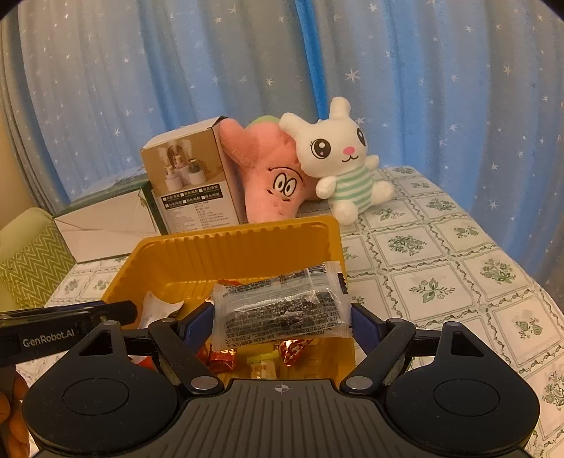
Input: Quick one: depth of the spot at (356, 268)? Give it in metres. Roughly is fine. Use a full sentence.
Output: The camera is separated from the spot at (356, 268) by 0.32 metres.
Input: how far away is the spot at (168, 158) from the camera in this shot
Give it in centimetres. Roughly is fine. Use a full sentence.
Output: The estimated depth of the spot at (168, 158) from the camera is 38 centimetres.
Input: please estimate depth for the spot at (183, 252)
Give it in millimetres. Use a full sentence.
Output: From where the picture was taken, the spot at (183, 252) is about 336 millimetres away.
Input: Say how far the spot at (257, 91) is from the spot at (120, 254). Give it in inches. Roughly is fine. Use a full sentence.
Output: In the real scene, the spot at (257, 91) and the spot at (120, 254) are separated by 19 inches, point to point.
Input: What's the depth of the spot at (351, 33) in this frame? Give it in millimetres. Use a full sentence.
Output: Along the camera's viewing axis, the spot at (351, 33) is 398 millimetres out.
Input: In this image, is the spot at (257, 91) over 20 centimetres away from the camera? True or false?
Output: True
